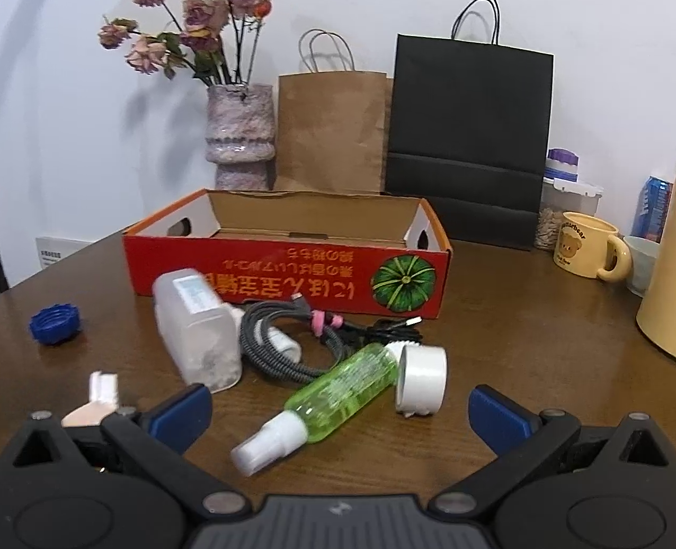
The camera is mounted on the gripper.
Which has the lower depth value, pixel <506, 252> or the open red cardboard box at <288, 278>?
The open red cardboard box at <288, 278>
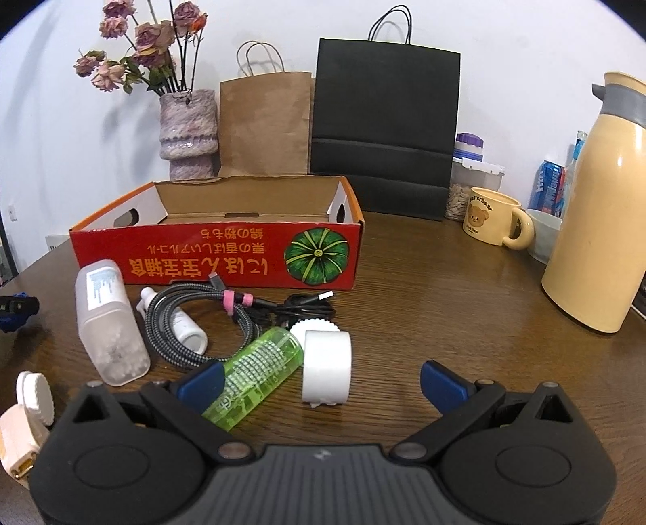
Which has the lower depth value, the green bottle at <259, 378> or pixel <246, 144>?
The green bottle at <259, 378>
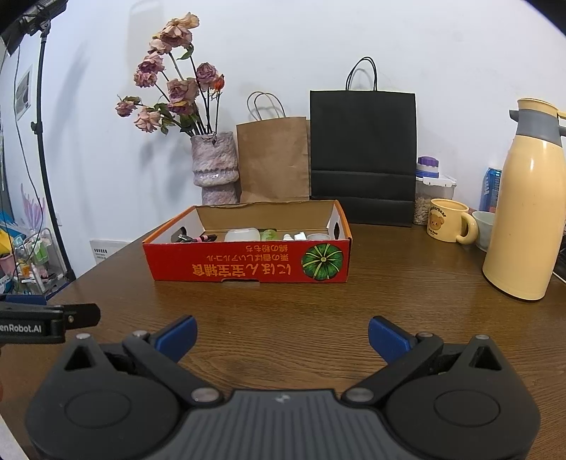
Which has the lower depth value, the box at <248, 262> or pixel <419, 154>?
The box at <248, 262>
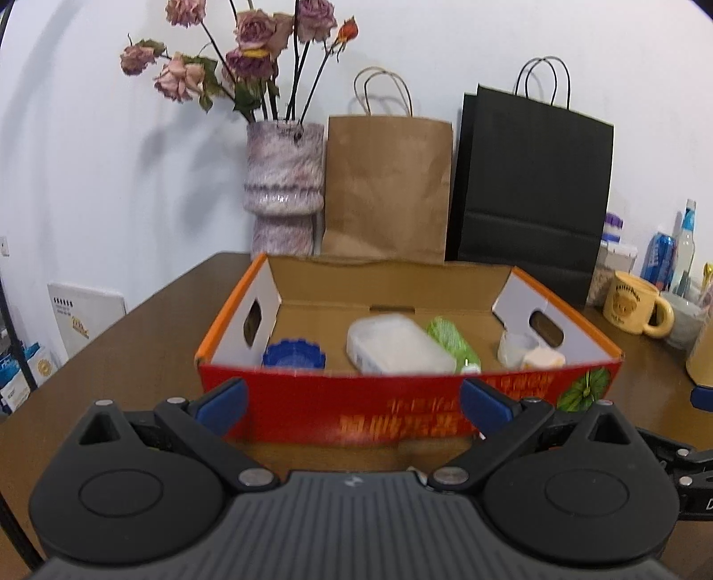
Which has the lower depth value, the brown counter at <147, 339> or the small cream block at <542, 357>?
The small cream block
